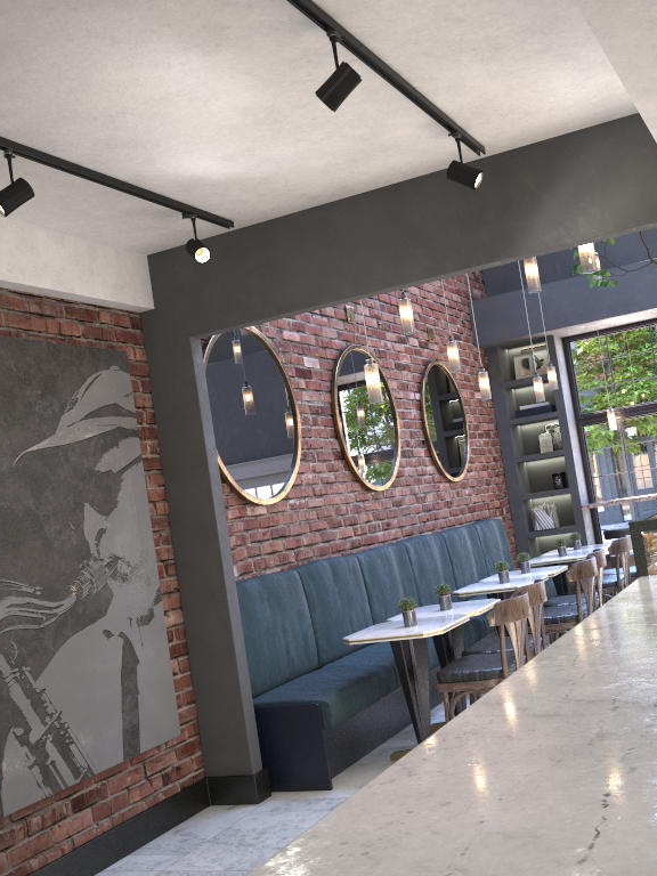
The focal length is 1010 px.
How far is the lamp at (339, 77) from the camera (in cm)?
322.7
